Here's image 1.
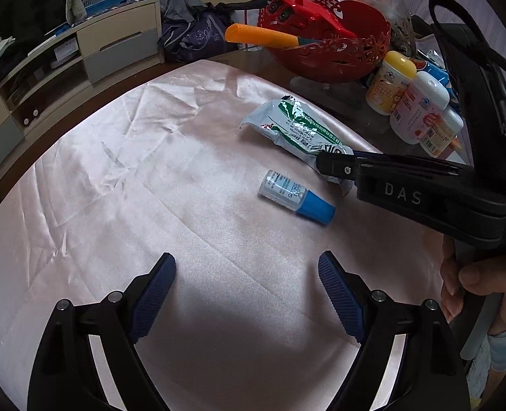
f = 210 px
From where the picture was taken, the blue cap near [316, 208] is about 0.142 m away.
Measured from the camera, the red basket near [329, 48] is 0.175 m away.
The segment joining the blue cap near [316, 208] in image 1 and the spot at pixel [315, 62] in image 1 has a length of 0.197 m.
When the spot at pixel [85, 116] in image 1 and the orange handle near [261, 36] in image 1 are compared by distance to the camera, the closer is the orange handle near [261, 36] in image 1.
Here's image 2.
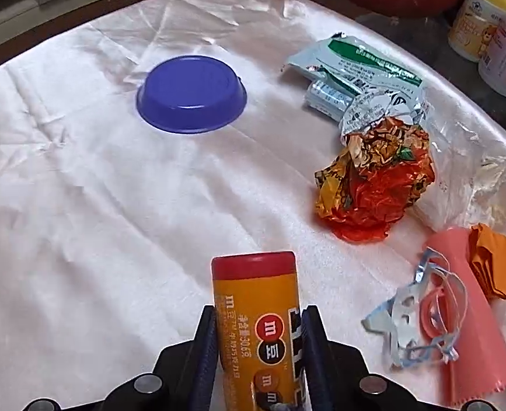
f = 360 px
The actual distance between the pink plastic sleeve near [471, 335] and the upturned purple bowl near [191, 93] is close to 0.213 m.
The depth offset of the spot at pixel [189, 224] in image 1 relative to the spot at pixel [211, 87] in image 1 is -0.069 m.
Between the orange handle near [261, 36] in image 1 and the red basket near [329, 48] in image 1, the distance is 0.079 m.
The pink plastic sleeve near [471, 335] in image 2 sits 0.137 m from the camera.
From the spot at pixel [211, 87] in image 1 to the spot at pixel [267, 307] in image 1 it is 0.226 m.
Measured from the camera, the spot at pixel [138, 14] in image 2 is 0.308 m away.
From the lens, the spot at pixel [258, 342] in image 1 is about 0.107 m away.
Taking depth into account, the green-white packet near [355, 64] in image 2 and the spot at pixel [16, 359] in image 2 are 0.290 m apart.
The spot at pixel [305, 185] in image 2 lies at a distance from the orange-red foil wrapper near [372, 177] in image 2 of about 0.048 m.
